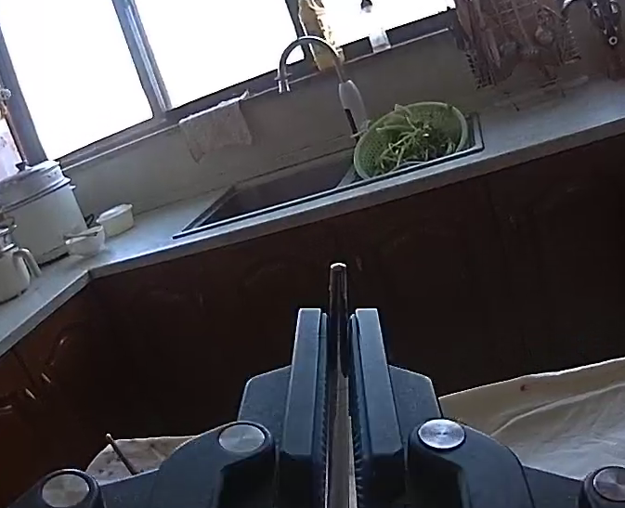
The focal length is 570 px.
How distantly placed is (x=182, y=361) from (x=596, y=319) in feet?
3.54

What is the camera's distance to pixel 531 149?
1108 mm

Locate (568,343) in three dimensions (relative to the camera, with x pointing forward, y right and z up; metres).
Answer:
(1.269, 0.609, -0.228)

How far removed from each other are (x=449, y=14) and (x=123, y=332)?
1348mm

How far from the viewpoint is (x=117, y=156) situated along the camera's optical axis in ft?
6.58

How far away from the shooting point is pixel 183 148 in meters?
1.91

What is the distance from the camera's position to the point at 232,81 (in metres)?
1.99

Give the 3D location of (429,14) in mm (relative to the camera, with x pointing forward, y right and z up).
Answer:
(1672, 372, 752)

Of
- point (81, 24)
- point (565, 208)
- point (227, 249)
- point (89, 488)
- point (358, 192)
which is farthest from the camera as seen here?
point (81, 24)

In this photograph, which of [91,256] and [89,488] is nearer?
[89,488]

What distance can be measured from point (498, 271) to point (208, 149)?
1.07 m

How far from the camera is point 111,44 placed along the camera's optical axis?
202.8 centimetres

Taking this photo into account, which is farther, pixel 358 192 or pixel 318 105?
pixel 318 105

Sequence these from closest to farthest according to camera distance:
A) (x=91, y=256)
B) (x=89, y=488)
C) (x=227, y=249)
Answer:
(x=89, y=488)
(x=227, y=249)
(x=91, y=256)

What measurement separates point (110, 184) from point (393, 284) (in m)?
1.25

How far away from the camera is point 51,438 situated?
124.8 centimetres

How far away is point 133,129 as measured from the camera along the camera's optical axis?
210.4cm

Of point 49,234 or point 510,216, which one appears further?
point 49,234

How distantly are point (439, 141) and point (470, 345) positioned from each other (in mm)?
505

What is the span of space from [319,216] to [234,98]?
2.797 feet

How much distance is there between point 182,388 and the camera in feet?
5.22

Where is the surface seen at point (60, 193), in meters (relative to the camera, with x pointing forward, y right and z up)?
(1.779, -0.843, 0.182)

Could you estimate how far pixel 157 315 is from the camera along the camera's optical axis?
150.4 centimetres
